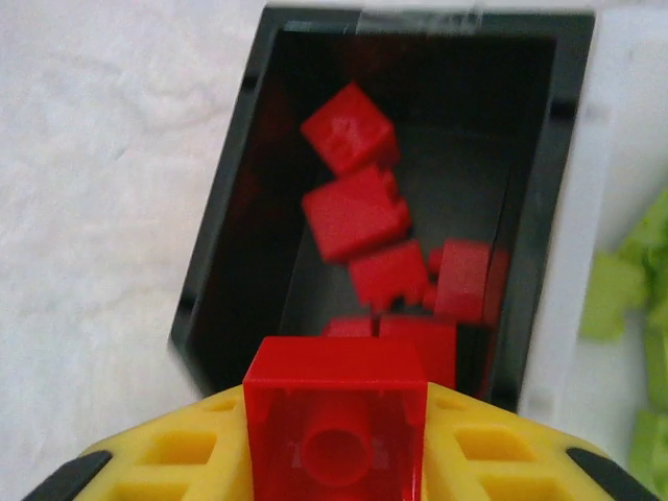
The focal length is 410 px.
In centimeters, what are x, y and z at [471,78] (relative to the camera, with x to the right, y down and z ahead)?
(5.8, -7.1, 16.7)

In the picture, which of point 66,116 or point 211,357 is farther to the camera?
point 66,116

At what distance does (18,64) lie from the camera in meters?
0.318

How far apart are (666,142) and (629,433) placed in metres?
0.129

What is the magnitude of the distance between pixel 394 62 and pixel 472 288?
9.9 cm

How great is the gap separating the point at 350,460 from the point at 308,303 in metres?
0.151

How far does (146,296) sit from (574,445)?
0.796 ft

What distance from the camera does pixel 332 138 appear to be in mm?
189

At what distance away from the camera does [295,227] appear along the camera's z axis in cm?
21.5

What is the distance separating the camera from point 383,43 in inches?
6.23

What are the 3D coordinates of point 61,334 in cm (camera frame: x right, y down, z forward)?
(-17.6, 5.4, 26.7)

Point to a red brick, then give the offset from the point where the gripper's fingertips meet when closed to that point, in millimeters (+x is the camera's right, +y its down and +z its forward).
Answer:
[336,412], offset (0, -8, -25)

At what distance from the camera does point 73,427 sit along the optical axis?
0.833ft

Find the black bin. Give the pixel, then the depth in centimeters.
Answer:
(224, 261), 16.4 centimeters

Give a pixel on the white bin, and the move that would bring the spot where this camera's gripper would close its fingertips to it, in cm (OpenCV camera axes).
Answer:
(569, 313), offset (6.8, -1.7, 2.5)

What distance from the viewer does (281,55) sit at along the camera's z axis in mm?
170

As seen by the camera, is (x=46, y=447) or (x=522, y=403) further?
(x=46, y=447)

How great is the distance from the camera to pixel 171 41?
0.913ft

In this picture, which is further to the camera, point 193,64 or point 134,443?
point 193,64

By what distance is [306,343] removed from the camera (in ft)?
0.270
